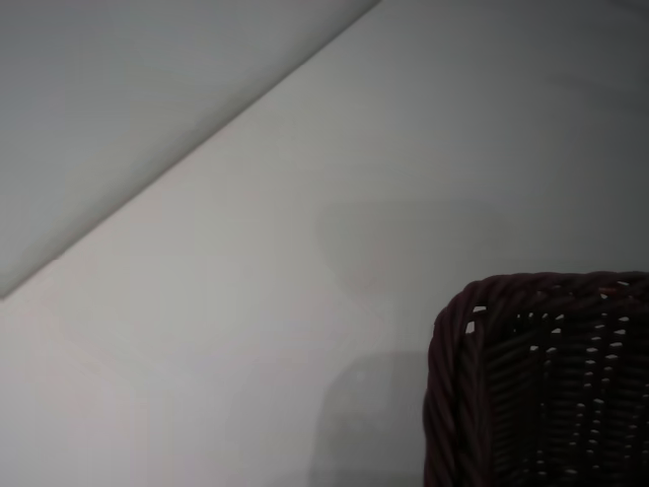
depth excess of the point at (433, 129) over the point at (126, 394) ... 113 mm.
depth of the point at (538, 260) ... 334 mm.
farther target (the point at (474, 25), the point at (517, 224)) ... The point at (474, 25).
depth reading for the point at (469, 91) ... 420 mm.
